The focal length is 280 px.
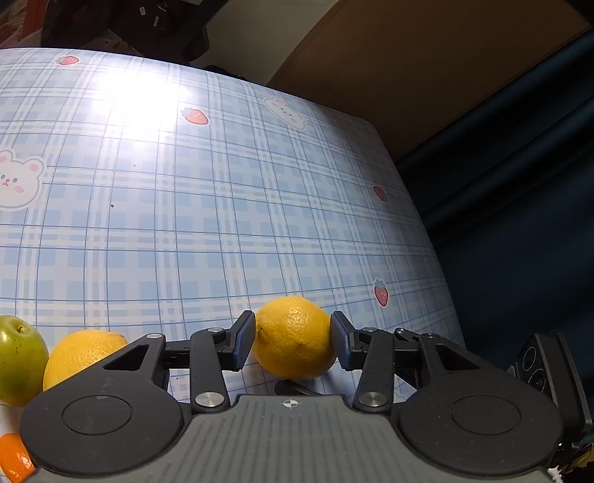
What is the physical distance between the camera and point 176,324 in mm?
163

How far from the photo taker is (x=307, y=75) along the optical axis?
42.7 centimetres

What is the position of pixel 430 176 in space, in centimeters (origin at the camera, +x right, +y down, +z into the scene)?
(29.2, -15.6, 52.0)

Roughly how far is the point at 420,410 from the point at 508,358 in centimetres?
50.8

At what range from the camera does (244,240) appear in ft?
0.72

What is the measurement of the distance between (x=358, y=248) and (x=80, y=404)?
11.18 inches

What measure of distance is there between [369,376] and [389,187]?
383 mm

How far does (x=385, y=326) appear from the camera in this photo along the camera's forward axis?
0.905 feet

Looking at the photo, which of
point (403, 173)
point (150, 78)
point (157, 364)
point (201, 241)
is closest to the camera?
point (157, 364)

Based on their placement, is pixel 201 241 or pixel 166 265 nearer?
pixel 166 265

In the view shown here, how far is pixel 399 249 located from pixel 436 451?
33.4 cm

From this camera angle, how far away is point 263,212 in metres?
0.24

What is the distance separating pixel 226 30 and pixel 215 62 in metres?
0.15

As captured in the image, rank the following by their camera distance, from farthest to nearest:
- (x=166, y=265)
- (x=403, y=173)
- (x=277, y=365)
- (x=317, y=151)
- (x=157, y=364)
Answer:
(x=403, y=173), (x=317, y=151), (x=166, y=265), (x=277, y=365), (x=157, y=364)

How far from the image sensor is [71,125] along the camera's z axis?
0.16 m

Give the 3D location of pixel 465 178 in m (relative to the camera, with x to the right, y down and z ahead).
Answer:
(0.343, -0.143, 0.460)

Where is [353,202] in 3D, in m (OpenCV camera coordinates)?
(0.074, -0.058, 0.328)

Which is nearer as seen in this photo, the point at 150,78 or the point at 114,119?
the point at 114,119

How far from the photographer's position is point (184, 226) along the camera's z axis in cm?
19.3

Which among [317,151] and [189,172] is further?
[317,151]

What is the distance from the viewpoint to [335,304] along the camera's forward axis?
0.25 metres

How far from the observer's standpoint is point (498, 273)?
1.282 ft

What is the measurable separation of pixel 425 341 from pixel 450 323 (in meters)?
0.35
